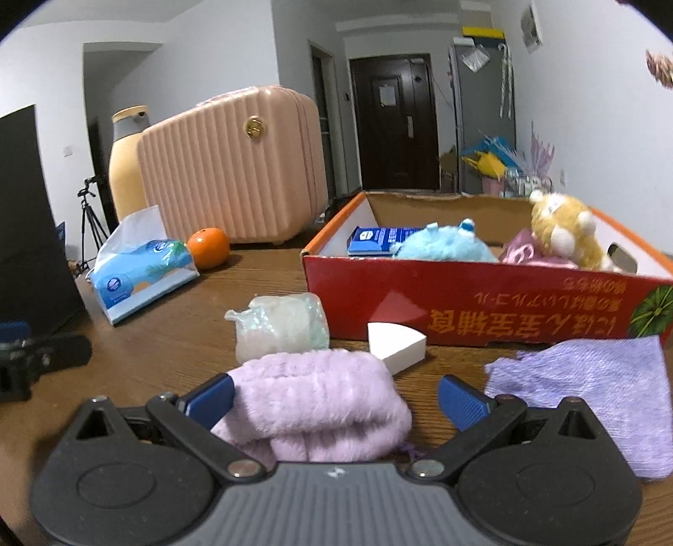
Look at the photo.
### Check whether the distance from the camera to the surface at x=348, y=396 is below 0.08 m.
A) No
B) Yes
A) No

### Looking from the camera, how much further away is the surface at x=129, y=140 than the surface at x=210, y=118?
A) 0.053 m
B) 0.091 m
B) 0.091 m

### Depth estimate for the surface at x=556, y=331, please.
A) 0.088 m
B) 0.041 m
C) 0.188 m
C) 0.188 m

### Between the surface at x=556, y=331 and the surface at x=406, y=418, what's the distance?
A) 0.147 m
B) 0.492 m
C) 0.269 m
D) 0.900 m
A) 0.147 m

